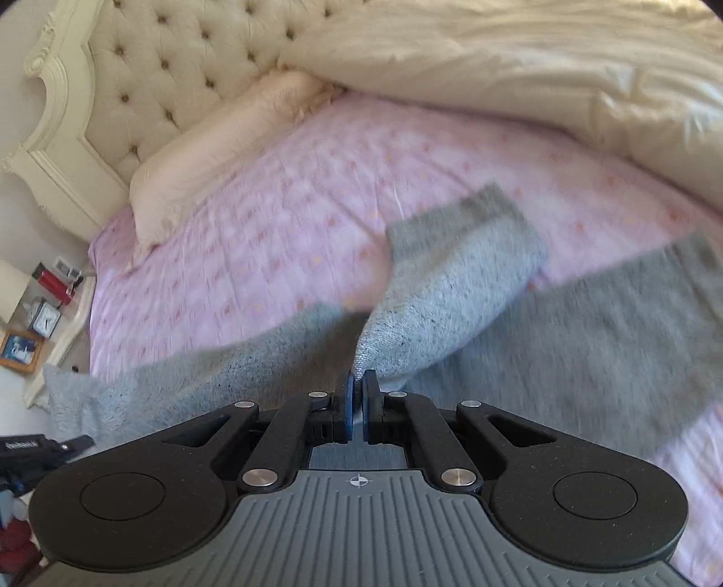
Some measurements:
Camera-to-point at [238, 114] range (centimeters)?
64.8

Depth reading at the point at [382, 147] (centimeters)?
44.8

i need the depth for the point at [136, 217]
I need it in centimeters.
61.2

At what distance from the camera does the point at [406, 142] appear (centimeters)?
43.2

Distance of the point at [630, 211] from the lens (centimeters)?
23.2

How far does the camera sit from the point at [365, 224] (centimeters)?
36.6

